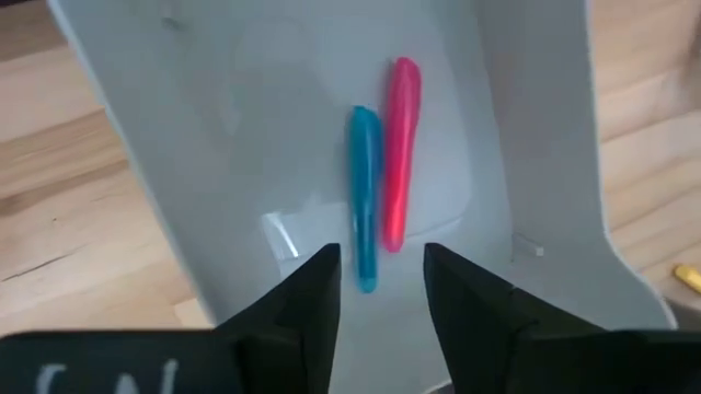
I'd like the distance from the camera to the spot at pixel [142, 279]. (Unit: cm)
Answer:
15.1 cm
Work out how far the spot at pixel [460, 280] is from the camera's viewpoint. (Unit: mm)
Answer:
79 mm
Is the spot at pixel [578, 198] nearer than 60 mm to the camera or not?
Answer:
No
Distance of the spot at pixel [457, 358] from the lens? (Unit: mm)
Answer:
82 mm
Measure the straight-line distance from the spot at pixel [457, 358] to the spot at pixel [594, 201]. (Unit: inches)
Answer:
3.7 in
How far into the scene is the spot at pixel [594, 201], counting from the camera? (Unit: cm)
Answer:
13.5 cm
